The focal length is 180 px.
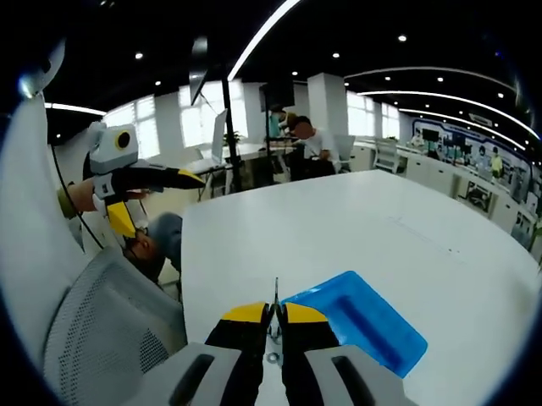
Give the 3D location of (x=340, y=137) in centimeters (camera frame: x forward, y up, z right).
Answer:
(194.8, 97.5, 81.8)

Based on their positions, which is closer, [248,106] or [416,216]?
[416,216]

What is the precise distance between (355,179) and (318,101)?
346.9 centimetres

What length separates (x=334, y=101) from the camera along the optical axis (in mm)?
3139

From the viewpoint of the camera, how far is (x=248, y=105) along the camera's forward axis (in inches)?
149.98

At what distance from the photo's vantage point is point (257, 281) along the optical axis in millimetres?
301

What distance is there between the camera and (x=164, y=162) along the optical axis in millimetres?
3628

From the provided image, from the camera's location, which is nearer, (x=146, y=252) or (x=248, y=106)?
(x=146, y=252)

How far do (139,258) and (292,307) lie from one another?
2.792ft

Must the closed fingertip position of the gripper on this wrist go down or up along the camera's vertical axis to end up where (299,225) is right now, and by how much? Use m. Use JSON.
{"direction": "up", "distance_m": 0.038}

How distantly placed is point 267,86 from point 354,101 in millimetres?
4292

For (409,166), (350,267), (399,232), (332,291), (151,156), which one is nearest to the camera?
(332,291)

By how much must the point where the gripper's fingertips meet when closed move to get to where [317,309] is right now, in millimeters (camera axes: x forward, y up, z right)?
(108, -75, 60)

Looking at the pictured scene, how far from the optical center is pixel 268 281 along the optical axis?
30.0cm

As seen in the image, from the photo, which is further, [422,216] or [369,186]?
[369,186]

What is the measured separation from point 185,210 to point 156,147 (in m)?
4.071

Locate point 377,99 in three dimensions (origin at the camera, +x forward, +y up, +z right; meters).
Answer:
(4.459, 4.081, 3.606)

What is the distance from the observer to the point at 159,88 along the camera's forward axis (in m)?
2.763

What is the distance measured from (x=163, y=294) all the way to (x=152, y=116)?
181.42 inches

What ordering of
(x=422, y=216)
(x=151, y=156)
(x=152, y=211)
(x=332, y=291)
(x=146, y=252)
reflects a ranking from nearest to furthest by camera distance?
(x=332, y=291) → (x=422, y=216) → (x=146, y=252) → (x=152, y=211) → (x=151, y=156)

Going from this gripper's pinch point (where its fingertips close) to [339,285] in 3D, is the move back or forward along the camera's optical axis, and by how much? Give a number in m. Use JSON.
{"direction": "forward", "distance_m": 0.107}

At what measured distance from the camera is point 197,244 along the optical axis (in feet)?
1.334

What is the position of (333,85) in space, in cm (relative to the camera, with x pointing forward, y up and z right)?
(296.3, 283.5, 129.2)

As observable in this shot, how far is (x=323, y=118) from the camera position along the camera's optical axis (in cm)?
337.3

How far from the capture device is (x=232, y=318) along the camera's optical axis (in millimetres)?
79

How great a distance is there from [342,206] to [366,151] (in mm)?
2793

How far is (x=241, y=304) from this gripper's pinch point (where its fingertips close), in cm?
16.1
